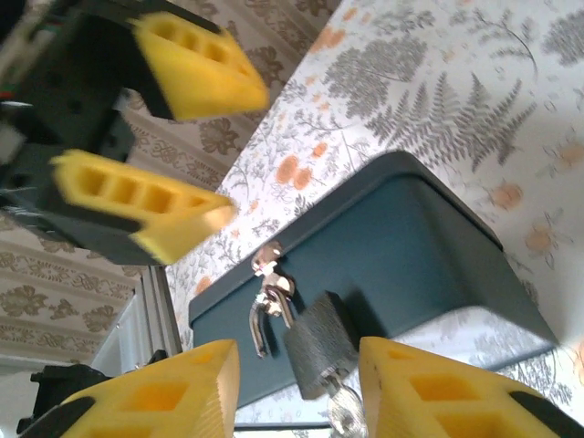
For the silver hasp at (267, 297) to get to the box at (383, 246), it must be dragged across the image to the right.
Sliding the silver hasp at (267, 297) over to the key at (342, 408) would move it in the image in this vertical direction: down.
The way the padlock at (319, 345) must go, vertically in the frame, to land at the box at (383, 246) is up.
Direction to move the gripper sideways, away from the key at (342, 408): left.
